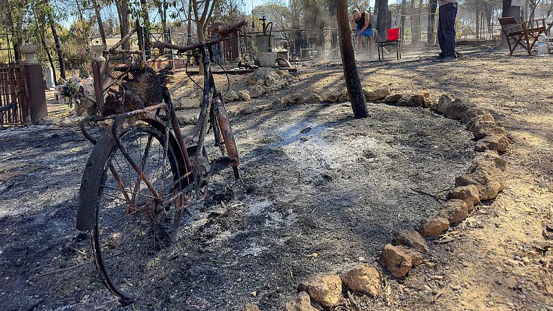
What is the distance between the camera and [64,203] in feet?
12.3

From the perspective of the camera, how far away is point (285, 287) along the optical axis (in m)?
2.36

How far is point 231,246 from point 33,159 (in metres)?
3.64

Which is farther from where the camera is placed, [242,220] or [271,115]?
[271,115]

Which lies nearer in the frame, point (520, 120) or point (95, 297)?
point (95, 297)

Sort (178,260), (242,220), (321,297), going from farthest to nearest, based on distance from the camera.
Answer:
(242,220), (178,260), (321,297)

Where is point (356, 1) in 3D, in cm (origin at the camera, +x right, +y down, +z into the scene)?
(755, -1455, 4169)

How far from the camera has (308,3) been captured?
34312mm

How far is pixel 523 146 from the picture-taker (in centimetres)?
405

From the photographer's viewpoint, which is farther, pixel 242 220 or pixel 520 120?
pixel 520 120

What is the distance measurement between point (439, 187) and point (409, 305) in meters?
1.46

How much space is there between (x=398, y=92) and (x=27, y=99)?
692 cm

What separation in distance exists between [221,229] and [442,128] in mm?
2918

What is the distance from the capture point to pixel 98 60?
9.68 metres

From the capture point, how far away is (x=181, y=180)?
2945 millimetres

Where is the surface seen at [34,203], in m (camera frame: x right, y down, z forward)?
(-2.10, 0.42, 3.82)

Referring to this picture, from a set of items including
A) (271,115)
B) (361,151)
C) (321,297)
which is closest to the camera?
(321,297)

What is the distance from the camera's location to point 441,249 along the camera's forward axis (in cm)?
255

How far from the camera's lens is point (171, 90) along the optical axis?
10.5 metres

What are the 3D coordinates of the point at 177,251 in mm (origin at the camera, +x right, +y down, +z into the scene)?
(-635, 617, 2838)

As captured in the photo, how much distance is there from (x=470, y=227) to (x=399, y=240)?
55cm

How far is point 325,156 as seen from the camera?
14.1 ft

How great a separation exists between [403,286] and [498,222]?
0.96 meters
